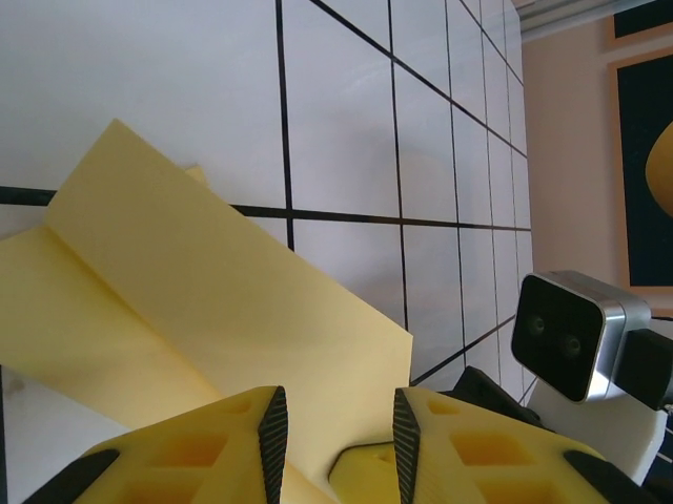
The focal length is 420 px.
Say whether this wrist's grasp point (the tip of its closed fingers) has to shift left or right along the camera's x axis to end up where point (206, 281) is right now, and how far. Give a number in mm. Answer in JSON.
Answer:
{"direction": "left", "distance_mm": 37}

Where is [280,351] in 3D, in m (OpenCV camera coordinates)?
(-0.015, 0.027, 0.117)

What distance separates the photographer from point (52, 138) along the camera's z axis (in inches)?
3.97

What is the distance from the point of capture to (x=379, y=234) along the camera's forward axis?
0.229 m

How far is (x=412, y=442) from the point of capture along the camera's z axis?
2.93 inches

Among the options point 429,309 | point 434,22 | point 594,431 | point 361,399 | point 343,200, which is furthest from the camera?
point 434,22

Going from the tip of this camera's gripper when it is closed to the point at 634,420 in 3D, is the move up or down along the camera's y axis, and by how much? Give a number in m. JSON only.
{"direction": "down", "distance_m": 0.027}

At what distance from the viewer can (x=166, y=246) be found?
0.109m

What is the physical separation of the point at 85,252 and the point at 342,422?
3.53 inches

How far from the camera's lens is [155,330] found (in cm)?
11.1

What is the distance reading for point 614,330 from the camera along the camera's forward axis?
0.466ft

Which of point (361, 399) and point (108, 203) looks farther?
point (361, 399)

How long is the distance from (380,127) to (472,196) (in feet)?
0.538

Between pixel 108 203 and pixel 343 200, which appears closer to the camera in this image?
pixel 108 203

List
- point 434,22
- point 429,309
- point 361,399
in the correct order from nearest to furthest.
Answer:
point 361,399, point 429,309, point 434,22

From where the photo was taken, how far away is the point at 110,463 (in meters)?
0.060

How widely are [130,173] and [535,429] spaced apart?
102mm

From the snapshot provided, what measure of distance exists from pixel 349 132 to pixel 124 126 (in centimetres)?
12.8

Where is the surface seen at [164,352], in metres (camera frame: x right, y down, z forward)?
(-0.048, 0.027, 0.116)

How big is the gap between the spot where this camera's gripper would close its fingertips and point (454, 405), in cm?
2.6

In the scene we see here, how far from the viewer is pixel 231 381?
0.119 m

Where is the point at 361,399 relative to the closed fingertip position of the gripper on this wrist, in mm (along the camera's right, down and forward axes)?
(7, 12, 38)

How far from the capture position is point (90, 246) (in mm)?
101

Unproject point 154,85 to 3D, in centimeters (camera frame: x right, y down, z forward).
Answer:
(-5.4, -5.1, 12.3)

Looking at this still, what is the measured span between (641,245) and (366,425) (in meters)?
0.593

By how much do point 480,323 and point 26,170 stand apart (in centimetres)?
34.7

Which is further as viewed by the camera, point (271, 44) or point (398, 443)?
point (271, 44)
